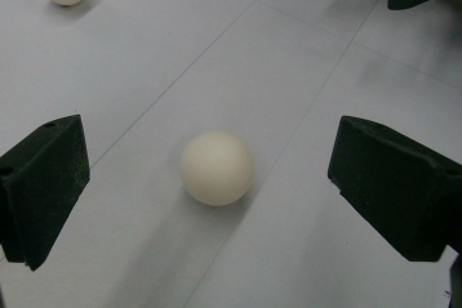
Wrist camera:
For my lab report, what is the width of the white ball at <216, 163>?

3.8 cm

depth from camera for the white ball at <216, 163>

13.9 cm

